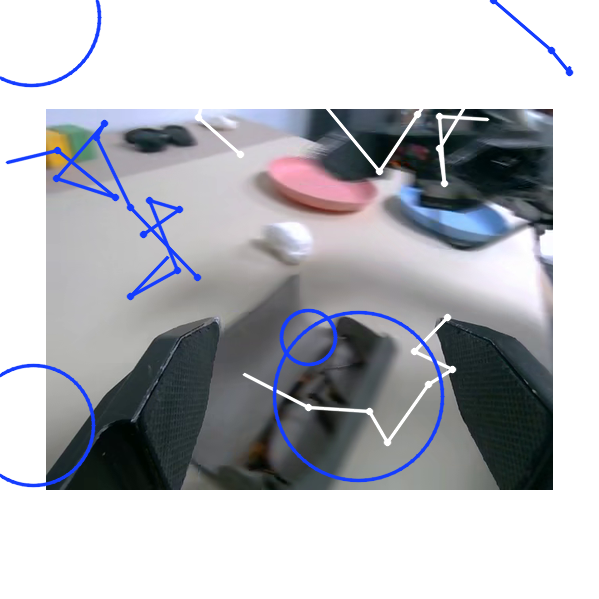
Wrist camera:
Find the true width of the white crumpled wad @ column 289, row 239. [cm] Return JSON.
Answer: {"answer_cm": 5.7}
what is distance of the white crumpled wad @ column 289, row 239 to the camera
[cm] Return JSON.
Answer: {"answer_cm": 34.5}
